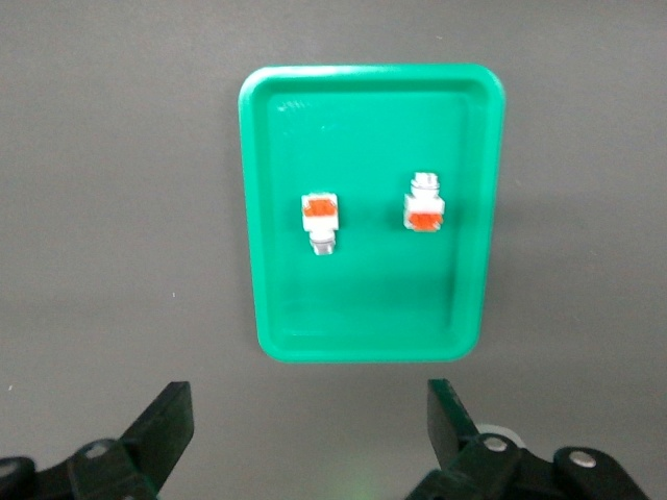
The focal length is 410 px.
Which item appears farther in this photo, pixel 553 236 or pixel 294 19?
pixel 553 236

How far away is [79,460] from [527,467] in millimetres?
114

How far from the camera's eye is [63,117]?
1.398 feet

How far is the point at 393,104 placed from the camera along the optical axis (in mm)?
424

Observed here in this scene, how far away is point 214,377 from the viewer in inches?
20.98

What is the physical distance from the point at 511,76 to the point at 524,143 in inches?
2.80

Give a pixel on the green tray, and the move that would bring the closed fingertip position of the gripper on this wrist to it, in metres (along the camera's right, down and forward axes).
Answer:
(365, 124), offset (0.041, -0.201, 0.266)

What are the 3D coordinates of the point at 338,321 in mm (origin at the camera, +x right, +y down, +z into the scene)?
(2, 84, 505)

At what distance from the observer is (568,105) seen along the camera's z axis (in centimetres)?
42.4

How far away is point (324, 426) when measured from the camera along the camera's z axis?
55.9 centimetres

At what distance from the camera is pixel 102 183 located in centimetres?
44.9

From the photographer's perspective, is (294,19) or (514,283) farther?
(514,283)

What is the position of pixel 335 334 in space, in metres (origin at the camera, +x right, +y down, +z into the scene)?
(-0.002, 0.101, 0.509)

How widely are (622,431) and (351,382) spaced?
39.1 cm

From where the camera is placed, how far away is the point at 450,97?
421 mm

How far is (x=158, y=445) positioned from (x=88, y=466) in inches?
1.03

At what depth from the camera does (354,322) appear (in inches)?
19.92

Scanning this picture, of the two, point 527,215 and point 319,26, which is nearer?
point 319,26
